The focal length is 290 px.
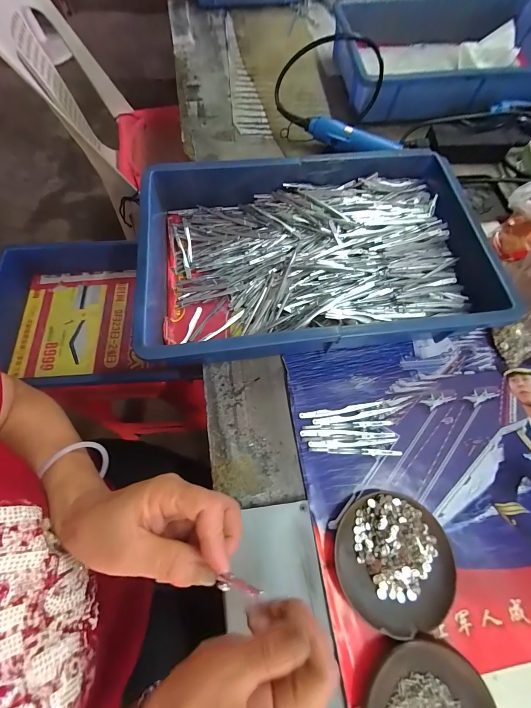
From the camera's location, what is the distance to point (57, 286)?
1.981ft

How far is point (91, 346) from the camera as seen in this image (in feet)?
1.857

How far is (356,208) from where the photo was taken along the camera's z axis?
408mm

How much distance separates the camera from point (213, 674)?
7.16 inches

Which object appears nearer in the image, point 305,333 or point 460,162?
point 305,333

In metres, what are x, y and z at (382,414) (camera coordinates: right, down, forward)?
(0.141, 0.073, 0.350)

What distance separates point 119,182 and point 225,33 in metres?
0.426

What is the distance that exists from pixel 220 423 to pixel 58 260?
0.523 m

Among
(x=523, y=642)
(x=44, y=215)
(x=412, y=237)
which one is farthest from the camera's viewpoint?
(x=44, y=215)

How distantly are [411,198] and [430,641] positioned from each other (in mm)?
518

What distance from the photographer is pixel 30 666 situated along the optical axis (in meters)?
0.180

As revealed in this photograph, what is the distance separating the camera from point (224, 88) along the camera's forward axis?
58.7cm

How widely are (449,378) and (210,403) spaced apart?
1.004ft

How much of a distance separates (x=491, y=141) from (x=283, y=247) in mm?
435

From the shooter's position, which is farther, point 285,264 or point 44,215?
point 44,215

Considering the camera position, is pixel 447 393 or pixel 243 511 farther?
pixel 447 393

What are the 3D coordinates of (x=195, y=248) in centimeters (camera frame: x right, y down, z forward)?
(-10.2, -15.6, 42.1)

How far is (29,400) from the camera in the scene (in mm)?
309

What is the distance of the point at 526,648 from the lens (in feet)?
0.904

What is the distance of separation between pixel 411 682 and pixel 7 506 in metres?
0.361

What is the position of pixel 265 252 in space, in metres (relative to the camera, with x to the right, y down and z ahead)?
(0.000, -0.143, 0.405)

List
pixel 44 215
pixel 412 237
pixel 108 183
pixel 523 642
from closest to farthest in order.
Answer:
pixel 523 642 → pixel 412 237 → pixel 108 183 → pixel 44 215

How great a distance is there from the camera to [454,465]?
0.334m
